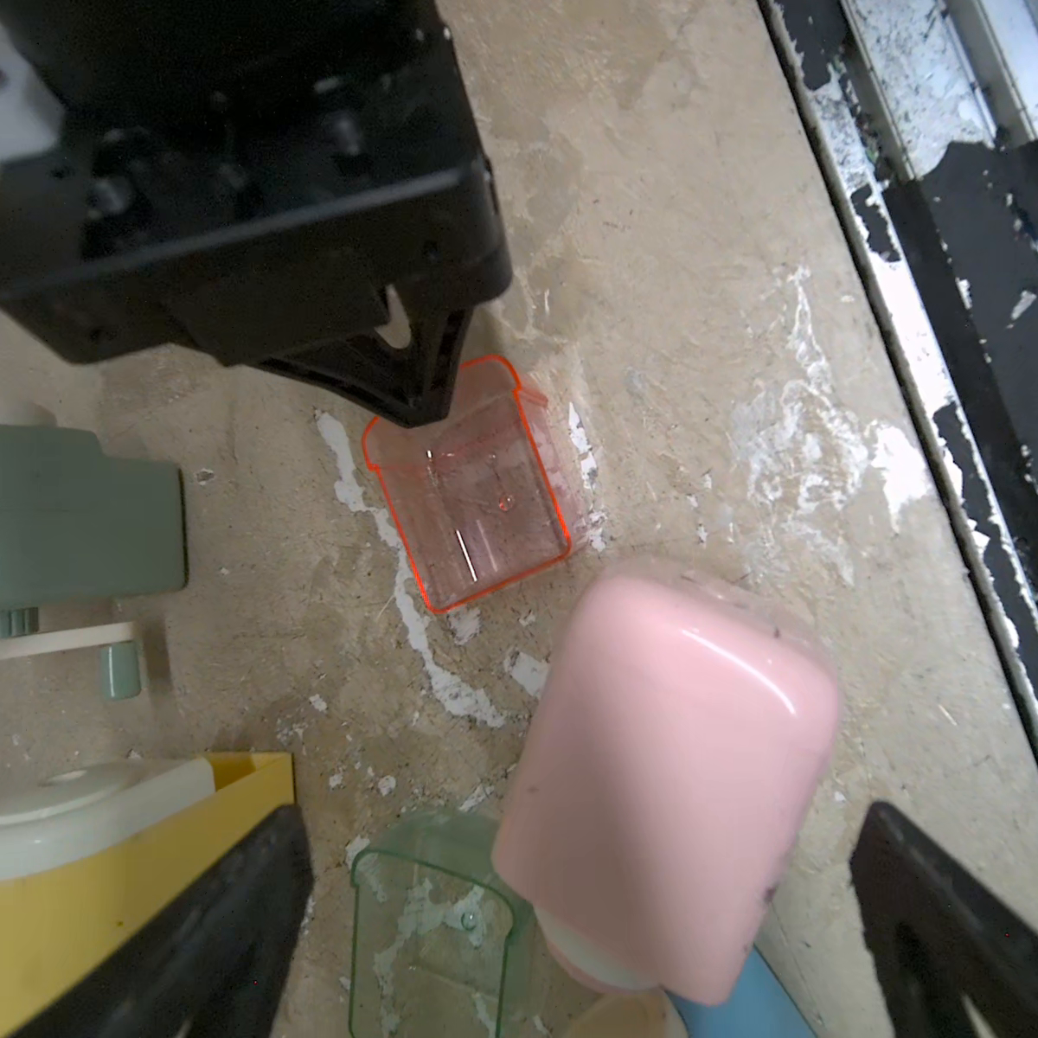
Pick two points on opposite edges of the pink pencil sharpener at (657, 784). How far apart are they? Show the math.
Actual span ≈ 5.2 cm
Opposite edges: (527, 740), (797, 831)
Span in pixels = √((797 − 527)² + (831 − 740)²) = 285 px
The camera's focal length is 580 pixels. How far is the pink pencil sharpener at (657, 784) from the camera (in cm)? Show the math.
Distance = focal length × actual span ÷ span in pixels = 580 × 5.2 ÷ 285 = 10.6 cm
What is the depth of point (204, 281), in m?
0.079
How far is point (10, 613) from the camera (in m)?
0.188
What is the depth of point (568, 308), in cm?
19.7
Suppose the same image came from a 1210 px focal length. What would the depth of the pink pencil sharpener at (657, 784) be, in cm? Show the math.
Distance = focal length × actual span ÷ span in pixels = 1210 × 5.2 ÷ 285 = 22.1 cm
